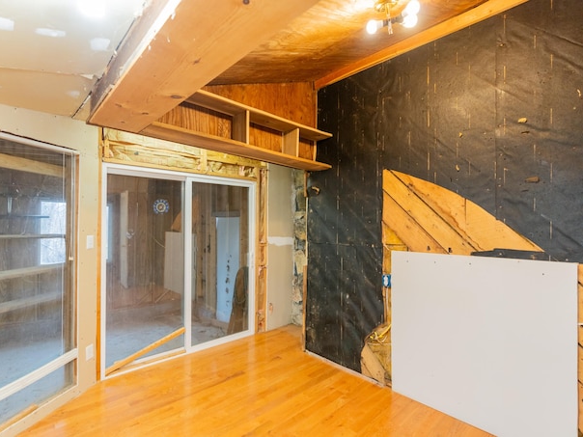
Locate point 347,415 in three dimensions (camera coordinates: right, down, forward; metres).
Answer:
(0.44, 1.53, 2.37)

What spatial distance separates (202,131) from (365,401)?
2588 millimetres

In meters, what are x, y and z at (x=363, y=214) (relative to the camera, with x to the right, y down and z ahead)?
(0.69, -0.04, 2.92)

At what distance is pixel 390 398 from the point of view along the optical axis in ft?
8.46

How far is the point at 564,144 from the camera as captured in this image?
6.30ft

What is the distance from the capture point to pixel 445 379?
7.87ft

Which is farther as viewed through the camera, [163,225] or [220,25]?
[163,225]

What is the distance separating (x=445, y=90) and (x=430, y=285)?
1.56 m

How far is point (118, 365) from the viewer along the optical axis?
9.72ft

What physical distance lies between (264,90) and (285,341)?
2.97m

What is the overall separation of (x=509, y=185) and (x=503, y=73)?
792 mm

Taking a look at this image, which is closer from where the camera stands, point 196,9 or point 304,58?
point 196,9

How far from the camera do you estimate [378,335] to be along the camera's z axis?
278cm

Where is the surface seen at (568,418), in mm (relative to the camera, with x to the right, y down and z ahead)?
(1710, 1236, 1901)

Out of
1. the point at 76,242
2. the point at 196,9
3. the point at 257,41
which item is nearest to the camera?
the point at 196,9

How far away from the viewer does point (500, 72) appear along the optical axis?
217 centimetres

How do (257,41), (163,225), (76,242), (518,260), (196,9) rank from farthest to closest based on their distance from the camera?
(163,225), (76,242), (518,260), (257,41), (196,9)

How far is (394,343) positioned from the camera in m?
2.69

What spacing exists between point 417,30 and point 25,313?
3.85 metres

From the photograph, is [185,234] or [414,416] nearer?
[414,416]

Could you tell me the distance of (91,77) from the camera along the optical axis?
1750mm

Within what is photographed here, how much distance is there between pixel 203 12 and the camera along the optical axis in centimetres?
90

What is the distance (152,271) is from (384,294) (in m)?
2.47
